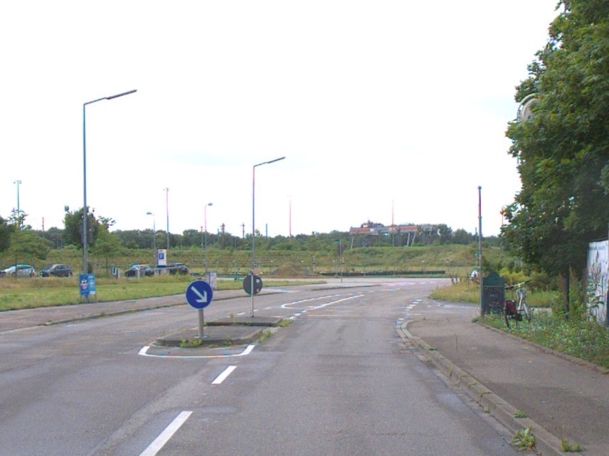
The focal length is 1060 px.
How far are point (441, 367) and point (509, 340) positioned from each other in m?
4.70

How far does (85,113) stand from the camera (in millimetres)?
46415

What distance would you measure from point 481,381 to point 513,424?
3358 mm

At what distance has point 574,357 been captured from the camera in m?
16.6

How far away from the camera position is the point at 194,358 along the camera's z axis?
63.6 ft

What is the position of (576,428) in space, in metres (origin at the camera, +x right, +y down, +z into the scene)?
(2.52, 1.77, 9.65)

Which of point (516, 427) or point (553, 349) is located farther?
point (553, 349)

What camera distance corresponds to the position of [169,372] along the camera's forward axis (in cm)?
1660

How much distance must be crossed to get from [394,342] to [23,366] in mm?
9318

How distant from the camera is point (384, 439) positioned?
9.84 meters

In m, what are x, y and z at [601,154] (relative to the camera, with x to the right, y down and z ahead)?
(4.28, -1.01, 15.13)

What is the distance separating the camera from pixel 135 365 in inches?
706

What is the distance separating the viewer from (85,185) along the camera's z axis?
46283mm

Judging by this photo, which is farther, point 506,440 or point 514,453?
point 506,440

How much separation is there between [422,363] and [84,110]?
31.2 m

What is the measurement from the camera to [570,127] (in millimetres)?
14787

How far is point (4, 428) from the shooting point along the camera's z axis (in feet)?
34.4

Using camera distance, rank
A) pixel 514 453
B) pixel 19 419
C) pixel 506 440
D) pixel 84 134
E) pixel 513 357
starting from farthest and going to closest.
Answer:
pixel 84 134
pixel 513 357
pixel 19 419
pixel 506 440
pixel 514 453

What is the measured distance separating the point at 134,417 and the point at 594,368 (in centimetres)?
711

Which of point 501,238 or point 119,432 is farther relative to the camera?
point 501,238

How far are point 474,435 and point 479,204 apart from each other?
61.8 ft

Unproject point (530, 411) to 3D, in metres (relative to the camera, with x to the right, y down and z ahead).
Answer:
(2.30, 1.79, 10.64)

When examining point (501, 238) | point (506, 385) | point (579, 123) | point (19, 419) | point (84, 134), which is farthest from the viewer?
point (84, 134)
